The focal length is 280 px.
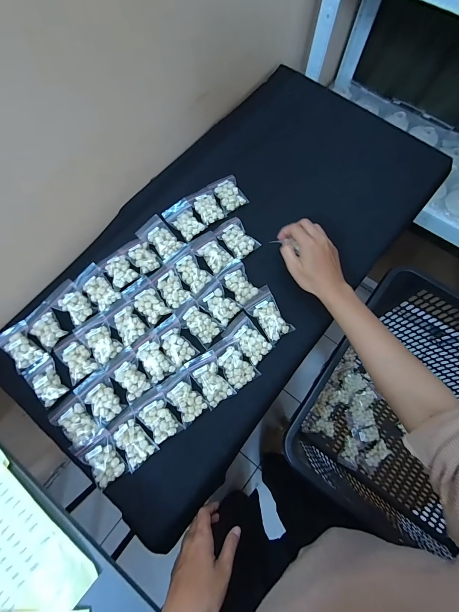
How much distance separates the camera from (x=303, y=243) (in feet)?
1.304

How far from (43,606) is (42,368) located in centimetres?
26.4

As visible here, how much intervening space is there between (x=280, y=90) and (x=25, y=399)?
2.483 ft

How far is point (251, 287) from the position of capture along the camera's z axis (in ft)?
1.466

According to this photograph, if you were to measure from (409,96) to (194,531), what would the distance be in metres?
1.252

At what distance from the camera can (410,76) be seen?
859 millimetres

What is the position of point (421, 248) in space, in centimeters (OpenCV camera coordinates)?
(85.3, -25.8, 126.1)

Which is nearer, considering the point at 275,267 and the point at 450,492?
the point at 450,492

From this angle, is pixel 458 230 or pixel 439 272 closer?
pixel 458 230

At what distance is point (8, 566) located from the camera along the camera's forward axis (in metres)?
0.300

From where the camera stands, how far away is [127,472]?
379 mm

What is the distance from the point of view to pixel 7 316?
1.528 ft

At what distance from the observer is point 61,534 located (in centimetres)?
30.6

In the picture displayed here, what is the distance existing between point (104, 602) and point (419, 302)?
67.4 cm

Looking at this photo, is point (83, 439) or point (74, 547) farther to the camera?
point (83, 439)

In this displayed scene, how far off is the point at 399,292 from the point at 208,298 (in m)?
0.423

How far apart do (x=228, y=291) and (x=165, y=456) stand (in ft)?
0.822

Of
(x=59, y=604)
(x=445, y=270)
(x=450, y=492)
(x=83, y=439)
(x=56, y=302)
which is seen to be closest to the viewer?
(x=450, y=492)

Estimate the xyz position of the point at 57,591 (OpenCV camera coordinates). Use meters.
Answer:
(-0.177, 0.295, 0.292)

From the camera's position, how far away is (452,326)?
1.917 ft

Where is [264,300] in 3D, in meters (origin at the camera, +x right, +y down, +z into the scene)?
(0.054, -0.009, 0.443)

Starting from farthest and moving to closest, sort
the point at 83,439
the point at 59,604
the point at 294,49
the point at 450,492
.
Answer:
the point at 294,49
the point at 83,439
the point at 59,604
the point at 450,492

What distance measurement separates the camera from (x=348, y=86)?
2.927ft
